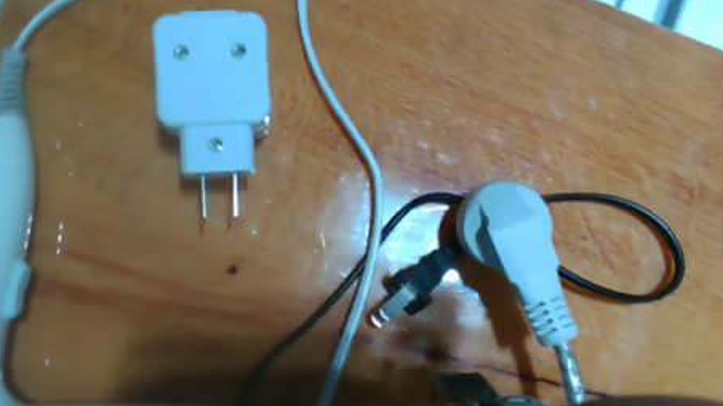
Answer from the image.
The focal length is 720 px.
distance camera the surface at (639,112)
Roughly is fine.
Around 34 cm.
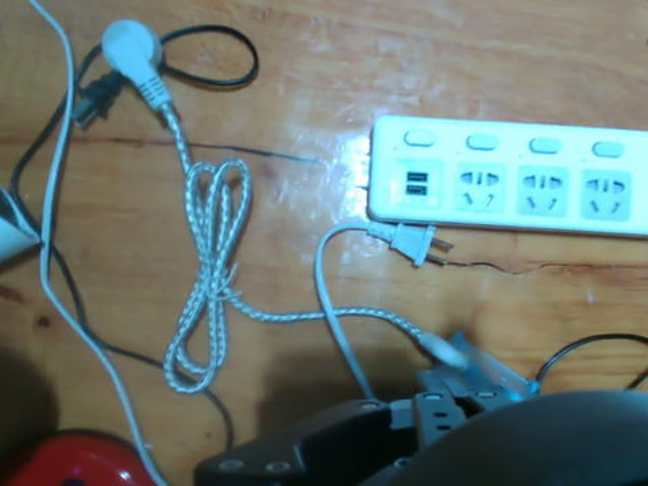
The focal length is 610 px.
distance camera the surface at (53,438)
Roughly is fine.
Around 43 cm.
